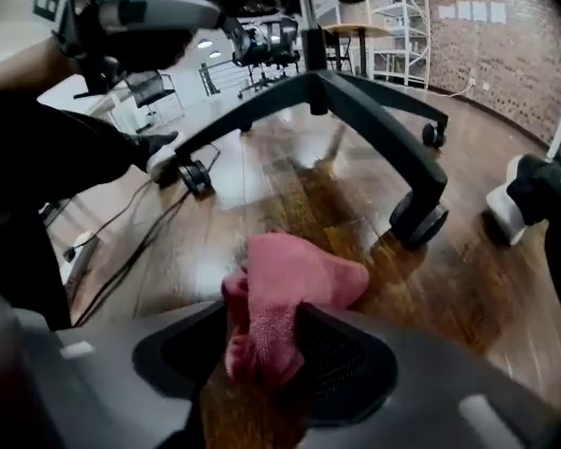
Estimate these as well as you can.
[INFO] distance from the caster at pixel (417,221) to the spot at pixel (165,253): 0.36m
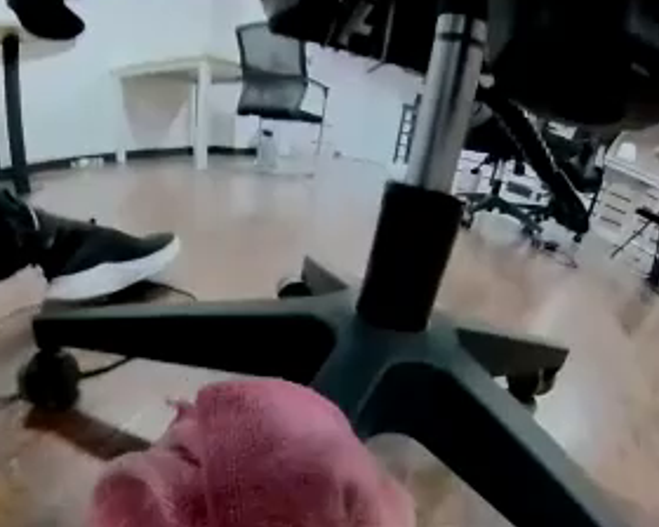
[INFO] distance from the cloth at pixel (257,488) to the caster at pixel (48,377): 0.34m
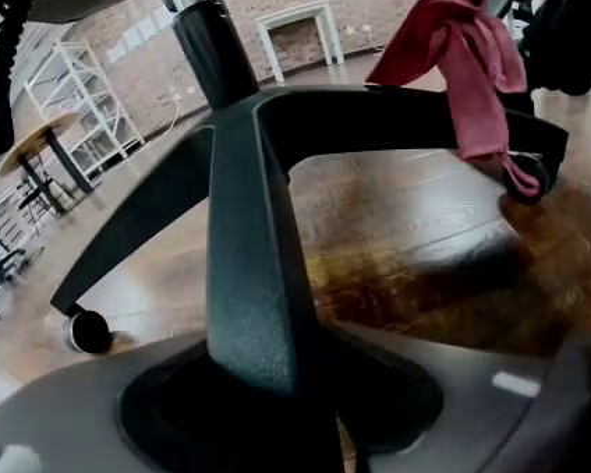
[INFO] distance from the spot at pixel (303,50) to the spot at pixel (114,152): 3.02m
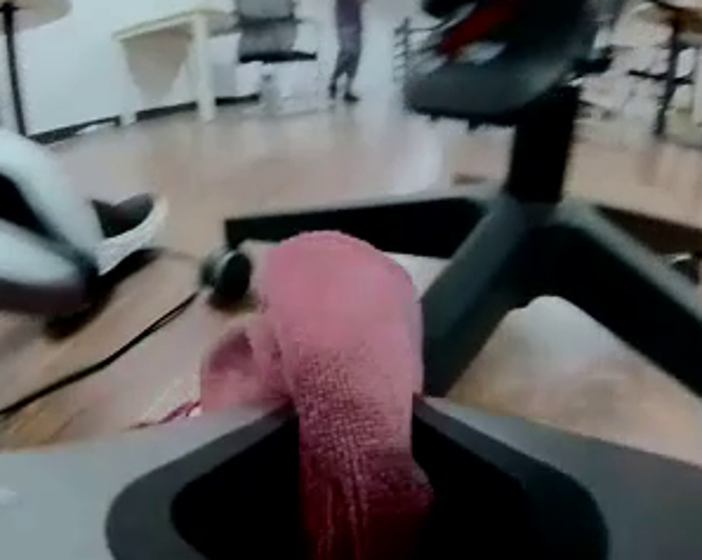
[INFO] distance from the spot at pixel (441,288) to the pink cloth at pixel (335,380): 0.12m
